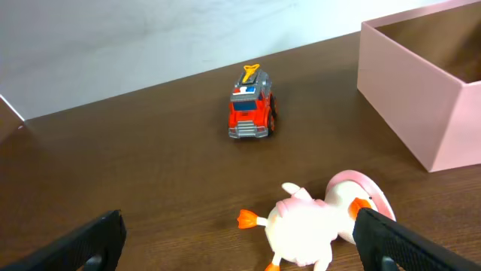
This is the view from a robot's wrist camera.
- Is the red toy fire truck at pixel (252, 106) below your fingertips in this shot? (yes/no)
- No.
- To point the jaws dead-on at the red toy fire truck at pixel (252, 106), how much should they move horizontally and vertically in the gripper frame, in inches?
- In gripper coordinates, pointing the fingers straight at the red toy fire truck at pixel (252, 106) calls for a shift of 0.6 inches right and 1.4 inches down.
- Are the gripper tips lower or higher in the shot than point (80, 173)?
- The gripper tips are lower in the shot.
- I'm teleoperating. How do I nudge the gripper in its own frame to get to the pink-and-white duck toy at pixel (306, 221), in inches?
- Move the gripper 2.0 inches right, 2.9 inches down and 2.8 inches forward.
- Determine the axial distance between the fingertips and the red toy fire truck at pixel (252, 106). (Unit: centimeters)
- 23.7 centimeters along the approach axis.
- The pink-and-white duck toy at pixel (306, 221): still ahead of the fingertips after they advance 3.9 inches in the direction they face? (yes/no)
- No
